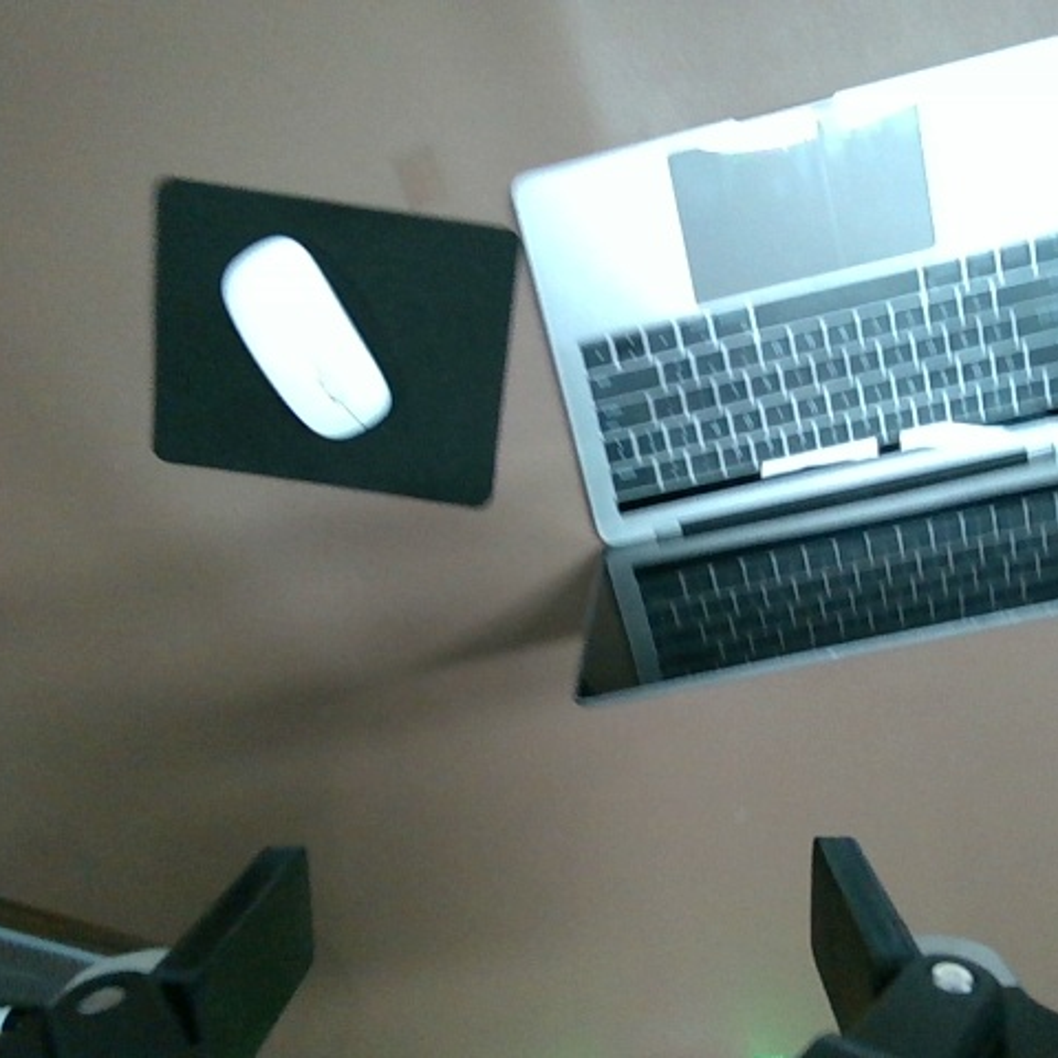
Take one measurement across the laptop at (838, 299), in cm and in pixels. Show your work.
True size ≈ 21.9 cm
Edges: (791, 109), (888, 496)
Apparent size = √((888 − 791)² + (496 − 109)²) = 399 px
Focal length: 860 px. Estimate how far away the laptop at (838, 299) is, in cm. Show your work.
Depth = focal length × true size ÷ apparent size = 860 × 21.9 ÷ 399 = 47.2 cm
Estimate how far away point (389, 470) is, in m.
0.508
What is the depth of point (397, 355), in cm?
49.0
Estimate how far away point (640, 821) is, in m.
0.565
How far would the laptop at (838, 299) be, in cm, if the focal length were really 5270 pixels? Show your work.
Depth = focal length × true size ÷ apparent size = 5270 × 21.9 ÷ 399 = 289.3 cm
